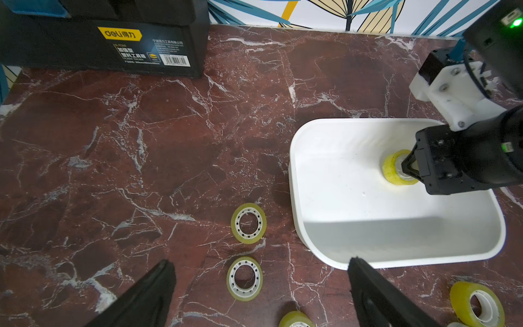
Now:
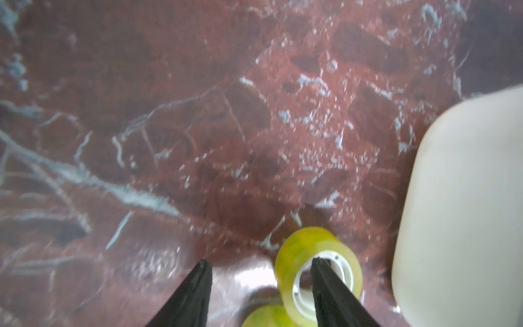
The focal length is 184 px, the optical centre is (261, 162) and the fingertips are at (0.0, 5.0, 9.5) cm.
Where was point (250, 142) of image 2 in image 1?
[219, 186]
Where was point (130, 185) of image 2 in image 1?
[176, 212]
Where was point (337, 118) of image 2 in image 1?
[252, 168]
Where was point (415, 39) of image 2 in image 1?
[277, 133]
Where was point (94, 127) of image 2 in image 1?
[163, 194]
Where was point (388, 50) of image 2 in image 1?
[266, 140]
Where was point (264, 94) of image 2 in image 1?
[222, 167]
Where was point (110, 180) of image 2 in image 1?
[169, 212]
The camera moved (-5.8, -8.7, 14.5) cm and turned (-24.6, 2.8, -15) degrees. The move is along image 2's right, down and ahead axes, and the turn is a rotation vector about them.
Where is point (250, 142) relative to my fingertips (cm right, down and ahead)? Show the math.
Same point in image 1: (219, 186)
Lens distortion: small, but non-square pixels can throw off triangulation
Depth by eye ≈ 10.3 cm
Right of the camera = (x − centre x) × depth ÷ focal length = (250 − 261) × 10.3 ÷ 184 = -0.6 cm
Down from the camera = (y − centre y) × depth ÷ focal length = (142 − 162) × 10.3 ÷ 184 = -1.1 cm
Offset = (right, down, depth) − fingertips = (-0.6, -1.1, 10.3) − (0.0, 5.0, 9.5) = (-0.6, -6.1, 0.8) cm
Between the fingers? no
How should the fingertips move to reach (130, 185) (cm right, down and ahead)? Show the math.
Same point in image 1: (176, 212)
Lens distortion: small, but non-square pixels can throw off triangulation
Depth by eye ≈ 9.4 cm
Right of the camera = (x − centre x) × depth ÷ focal length = (130 − 261) × 9.4 ÷ 184 = -6.7 cm
Down from the camera = (y − centre y) × depth ÷ focal length = (185 − 162) × 9.4 ÷ 184 = 1.2 cm
Offset = (right, down, depth) − fingertips = (-6.7, 1.2, 9.4) − (0.0, 5.0, 9.5) = (-6.7, -3.8, -0.1) cm
Between the fingers? no
